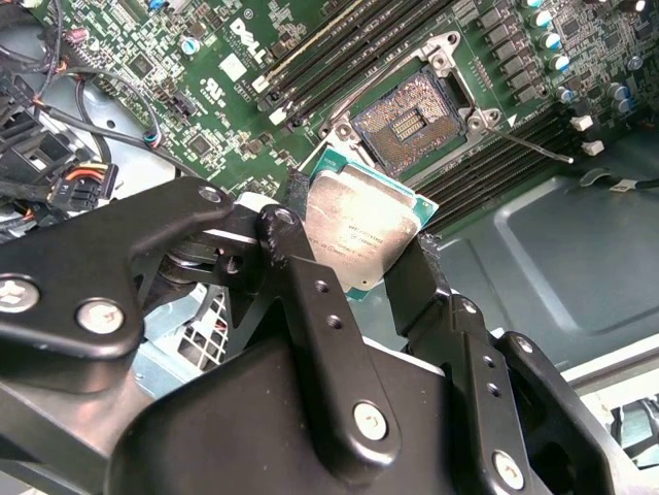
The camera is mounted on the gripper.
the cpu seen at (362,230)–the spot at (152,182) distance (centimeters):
22
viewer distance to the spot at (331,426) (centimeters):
6
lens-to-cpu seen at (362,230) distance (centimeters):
15
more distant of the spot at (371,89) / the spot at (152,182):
spot at (152,182)
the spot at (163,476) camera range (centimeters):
5
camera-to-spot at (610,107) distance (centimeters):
26
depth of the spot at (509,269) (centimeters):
25
